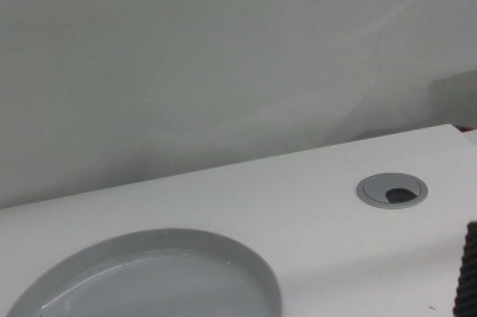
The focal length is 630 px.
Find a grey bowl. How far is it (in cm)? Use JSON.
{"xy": [143, 292], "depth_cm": 45.8}
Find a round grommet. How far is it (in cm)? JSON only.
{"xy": [395, 189], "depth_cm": 54.1}
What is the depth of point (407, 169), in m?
0.571
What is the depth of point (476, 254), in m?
0.113
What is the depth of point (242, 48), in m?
0.614
